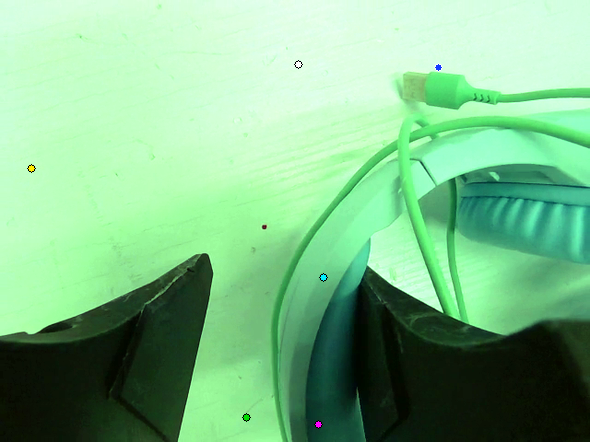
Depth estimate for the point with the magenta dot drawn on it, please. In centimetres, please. 10.9 cm
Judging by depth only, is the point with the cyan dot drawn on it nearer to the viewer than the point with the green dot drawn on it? yes
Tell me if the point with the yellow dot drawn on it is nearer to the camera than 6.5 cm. no
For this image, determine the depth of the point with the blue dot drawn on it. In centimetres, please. 17.7 cm
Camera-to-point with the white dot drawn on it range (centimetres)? 17.0 cm
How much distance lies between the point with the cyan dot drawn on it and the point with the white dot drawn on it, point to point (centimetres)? 11.0 cm
